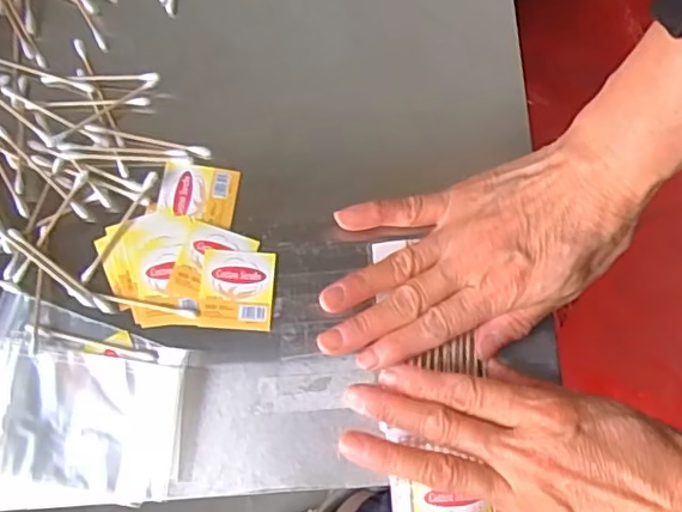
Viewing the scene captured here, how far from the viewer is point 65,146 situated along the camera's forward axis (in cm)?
37.3

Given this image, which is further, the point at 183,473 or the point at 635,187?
the point at 183,473

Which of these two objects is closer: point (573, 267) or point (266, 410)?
point (573, 267)

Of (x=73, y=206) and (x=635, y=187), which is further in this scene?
(x=73, y=206)

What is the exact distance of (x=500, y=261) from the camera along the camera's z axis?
0.331m

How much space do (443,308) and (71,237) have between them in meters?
0.212

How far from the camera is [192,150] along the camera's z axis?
14.81 inches

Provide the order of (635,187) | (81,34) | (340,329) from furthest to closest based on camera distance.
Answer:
(81,34), (340,329), (635,187)

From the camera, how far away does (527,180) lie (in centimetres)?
34.0

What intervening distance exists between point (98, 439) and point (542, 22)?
1.443ft

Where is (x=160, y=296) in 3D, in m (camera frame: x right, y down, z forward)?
(-0.098, 0.022, 0.364)

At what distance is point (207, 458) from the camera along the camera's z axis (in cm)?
34.9

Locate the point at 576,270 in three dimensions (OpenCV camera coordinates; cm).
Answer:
(11.4, 0.7, 32.3)

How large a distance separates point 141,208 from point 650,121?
26.4 cm

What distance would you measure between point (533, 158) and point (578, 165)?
3.1 centimetres

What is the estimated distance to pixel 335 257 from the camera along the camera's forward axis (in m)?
0.373

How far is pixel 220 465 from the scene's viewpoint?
13.74 inches

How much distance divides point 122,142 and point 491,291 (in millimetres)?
220

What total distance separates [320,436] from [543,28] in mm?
373

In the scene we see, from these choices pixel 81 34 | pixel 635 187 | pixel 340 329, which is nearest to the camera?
pixel 635 187

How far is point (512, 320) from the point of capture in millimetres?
340

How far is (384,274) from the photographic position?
350 mm

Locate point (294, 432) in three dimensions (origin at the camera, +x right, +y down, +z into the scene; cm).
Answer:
(-2.5, 9.4, 35.4)
